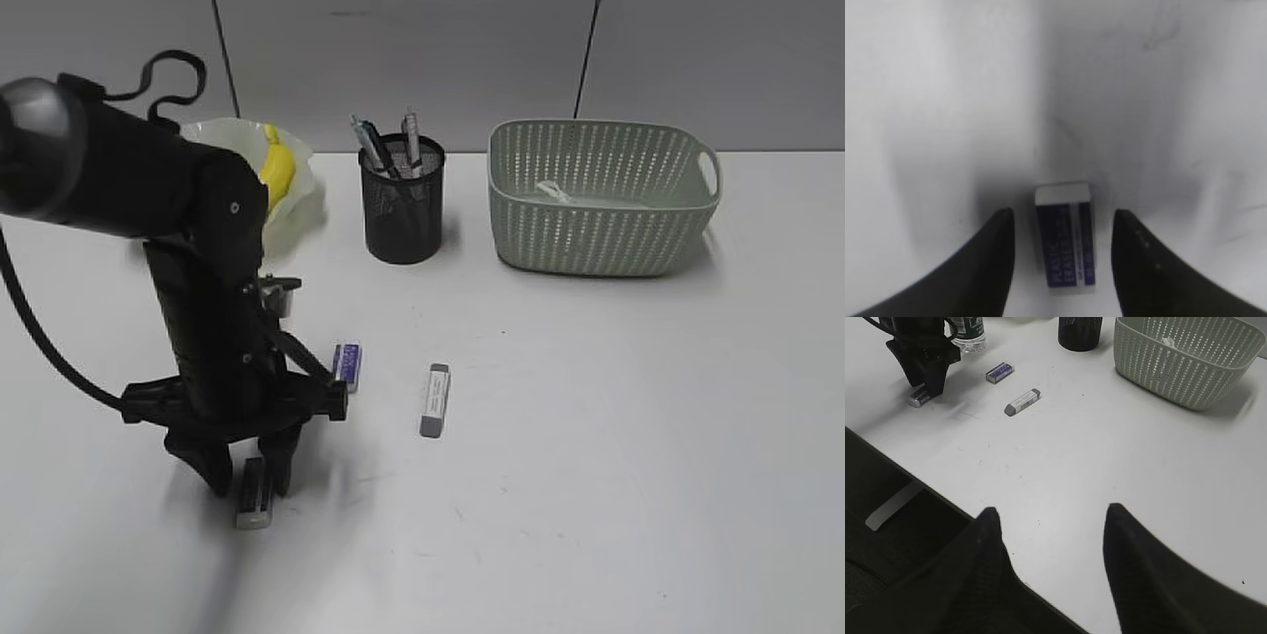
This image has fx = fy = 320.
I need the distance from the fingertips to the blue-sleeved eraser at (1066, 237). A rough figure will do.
4 mm
